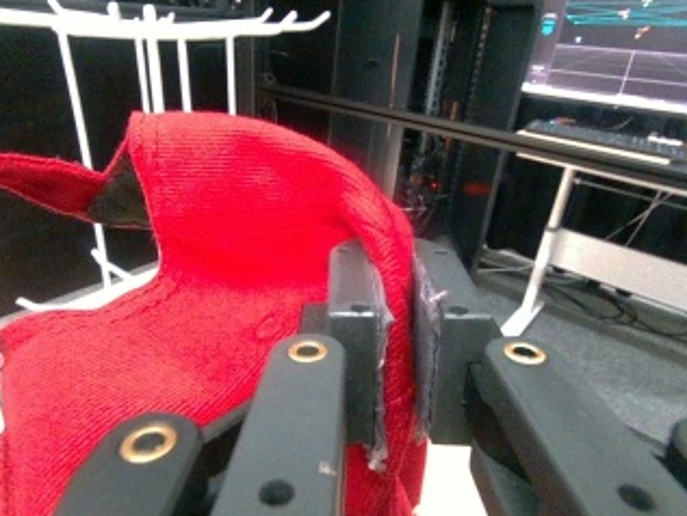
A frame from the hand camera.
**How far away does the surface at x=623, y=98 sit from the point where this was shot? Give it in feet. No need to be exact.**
5

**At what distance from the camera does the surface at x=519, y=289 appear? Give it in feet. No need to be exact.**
7

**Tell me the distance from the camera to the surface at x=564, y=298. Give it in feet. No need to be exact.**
7

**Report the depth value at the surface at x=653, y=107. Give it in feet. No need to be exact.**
5

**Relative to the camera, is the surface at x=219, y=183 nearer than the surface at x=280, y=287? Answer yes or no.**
yes

